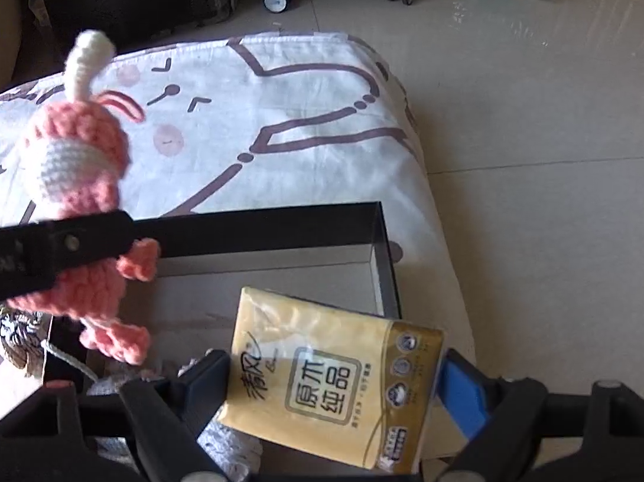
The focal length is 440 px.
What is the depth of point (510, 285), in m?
0.49
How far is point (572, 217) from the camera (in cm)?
54.0
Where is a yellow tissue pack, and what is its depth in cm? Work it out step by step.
Location: (325, 381)
Edges: (231, 360), (430, 405)
Span in the image = sqrt((430 - 231)^2 + (405 - 360)^2) = 204 px
Actual span ≈ 6.1 cm
Distance from the camera = focal length * actual span / span in the image = 440 * 6.1 / 204 = 13.2 cm
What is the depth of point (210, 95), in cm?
41.1
